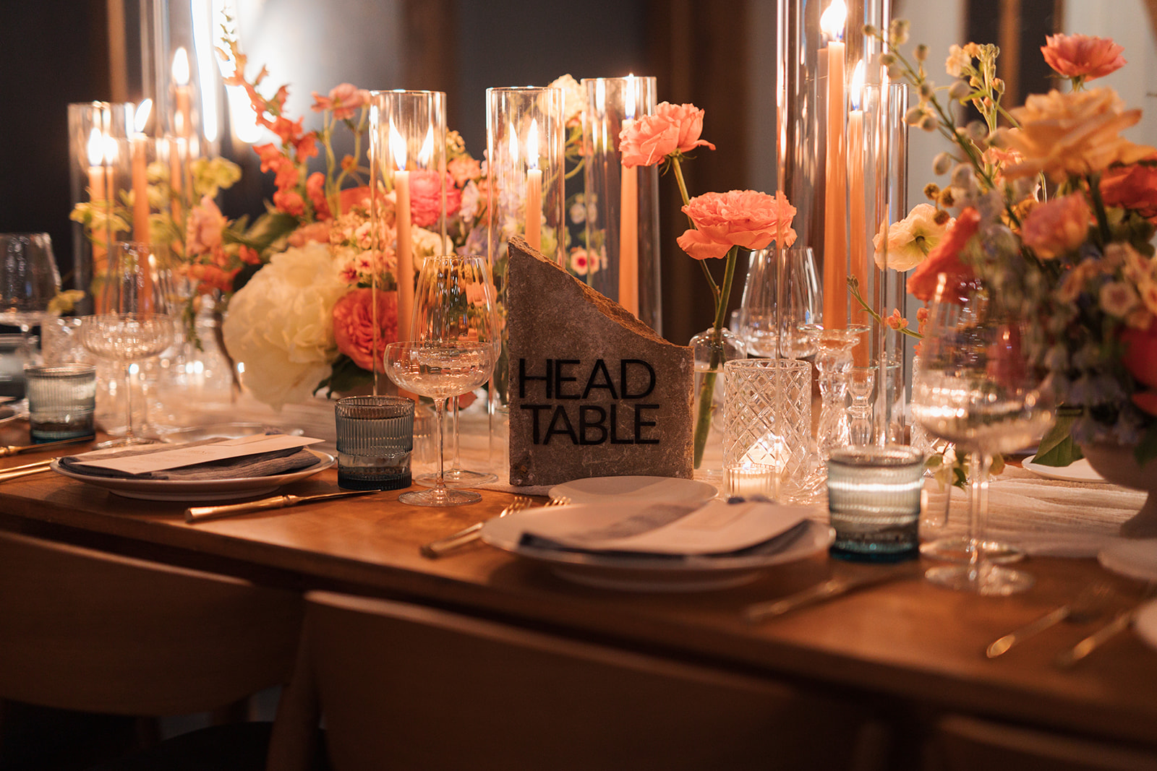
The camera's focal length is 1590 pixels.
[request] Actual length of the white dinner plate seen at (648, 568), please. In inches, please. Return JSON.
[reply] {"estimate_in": 9.7}
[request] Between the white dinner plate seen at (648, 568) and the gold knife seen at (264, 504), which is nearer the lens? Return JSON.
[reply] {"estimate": "white dinner plate"}
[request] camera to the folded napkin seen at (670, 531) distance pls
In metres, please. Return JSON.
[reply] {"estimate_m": 1.188}
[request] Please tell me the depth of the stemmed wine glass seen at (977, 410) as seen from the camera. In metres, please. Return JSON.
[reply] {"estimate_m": 1.183}
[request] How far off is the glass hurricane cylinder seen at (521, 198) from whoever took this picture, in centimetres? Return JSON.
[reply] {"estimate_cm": 164.2}
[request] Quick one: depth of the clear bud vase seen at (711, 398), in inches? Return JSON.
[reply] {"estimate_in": 61.8}
